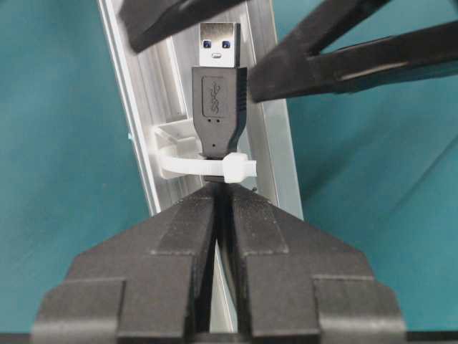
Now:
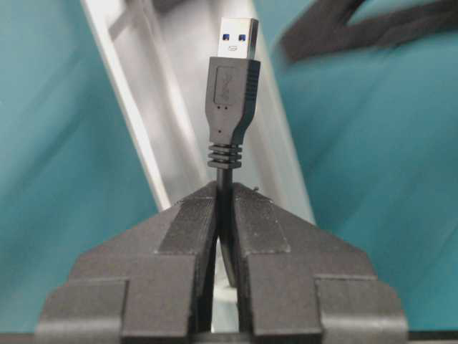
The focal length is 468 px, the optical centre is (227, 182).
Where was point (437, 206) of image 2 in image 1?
[416, 132]
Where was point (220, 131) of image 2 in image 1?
moved
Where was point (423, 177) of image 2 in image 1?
[404, 99]
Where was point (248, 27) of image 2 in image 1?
moved
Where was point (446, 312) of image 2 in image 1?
[413, 248]
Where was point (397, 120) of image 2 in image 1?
[384, 32]
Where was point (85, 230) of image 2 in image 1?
[31, 101]
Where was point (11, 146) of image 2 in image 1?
out of view
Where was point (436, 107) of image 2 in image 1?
[426, 25]
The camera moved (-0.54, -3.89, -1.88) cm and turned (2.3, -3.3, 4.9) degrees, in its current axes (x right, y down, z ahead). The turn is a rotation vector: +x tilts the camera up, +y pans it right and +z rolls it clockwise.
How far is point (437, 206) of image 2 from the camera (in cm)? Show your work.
In image 1: (416, 132)
Lens distortion: small
With the camera's turn undone = (416, 132) rotated by (-2.3, 3.3, -4.9) degrees = (443, 132)
Parallax in y = 132 - 206 = -74 px
Pixels from centre = 132 - 182 = -50 px
Depth = (focal length * move down - pixels from centre * move ahead) / parallax = (468 * (-3.89) - (-50) * (-1.88)) / (-74) = (-1820.52 - 94) / (-74) = -1914.52 / (-74) = 25.9 cm
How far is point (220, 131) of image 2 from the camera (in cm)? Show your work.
In image 1: it moved, so can't triangulate
Depth by eye ~ 14.9 cm
